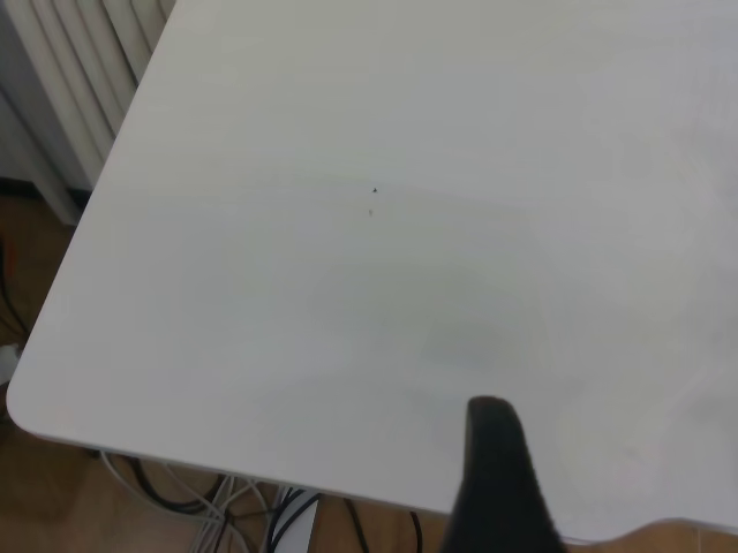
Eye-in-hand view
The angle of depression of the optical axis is 62°.
